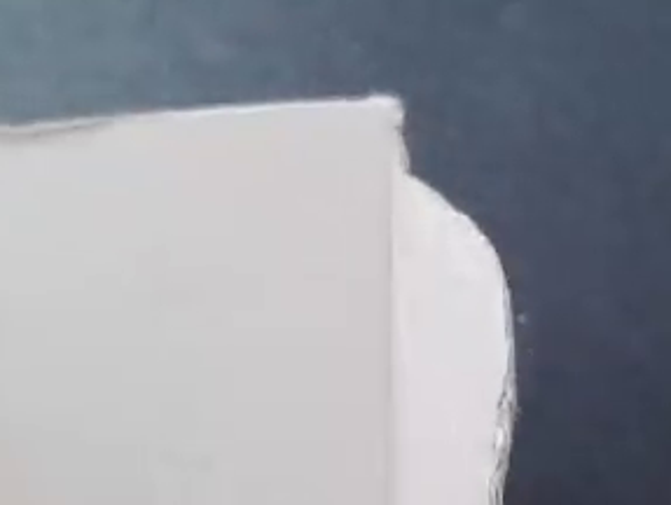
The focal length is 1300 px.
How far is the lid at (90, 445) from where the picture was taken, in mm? 247 millimetres
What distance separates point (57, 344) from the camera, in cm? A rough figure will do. 25 centimetres
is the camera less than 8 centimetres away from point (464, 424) No
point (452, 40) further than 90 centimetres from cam No
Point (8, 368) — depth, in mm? 253 millimetres
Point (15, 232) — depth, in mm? 254 millimetres
